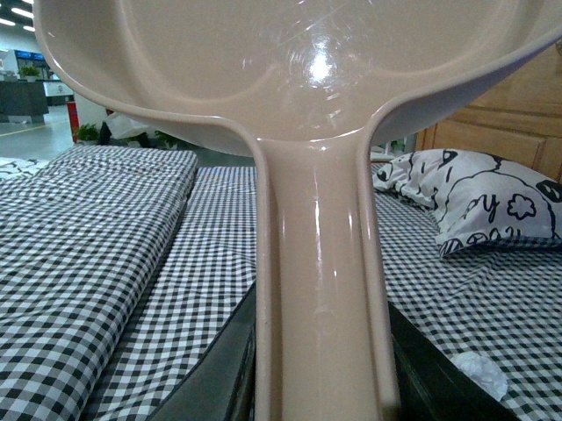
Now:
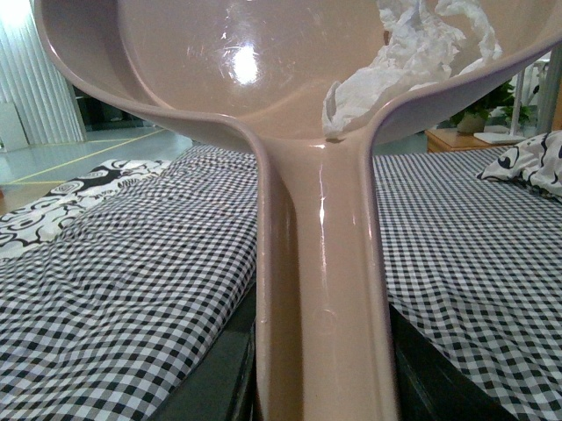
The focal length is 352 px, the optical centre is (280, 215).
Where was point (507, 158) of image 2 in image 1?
[383, 172]
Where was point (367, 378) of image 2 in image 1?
moved
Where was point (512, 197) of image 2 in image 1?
[388, 205]
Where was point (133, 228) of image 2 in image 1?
[2, 231]
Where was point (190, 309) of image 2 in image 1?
[79, 316]
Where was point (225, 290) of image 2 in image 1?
[120, 295]
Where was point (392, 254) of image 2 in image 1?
hidden
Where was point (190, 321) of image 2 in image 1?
[80, 329]
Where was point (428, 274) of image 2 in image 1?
hidden
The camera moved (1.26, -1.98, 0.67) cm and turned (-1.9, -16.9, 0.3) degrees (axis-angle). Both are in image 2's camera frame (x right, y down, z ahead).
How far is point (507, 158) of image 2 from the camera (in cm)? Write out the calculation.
Match in image 1: (383, 172)
Lens distortion: small
Without the rotation = (383, 172) rotated by (1.9, 16.9, -0.3) degrees = (511, 152)
Parallax in y = 152 - 158 = -6 px, too small to triangulate
Depth ≈ 119.3 cm
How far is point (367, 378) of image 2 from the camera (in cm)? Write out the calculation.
Match in image 1: it moved, so can't triangulate
Depth ≈ 7.7 cm
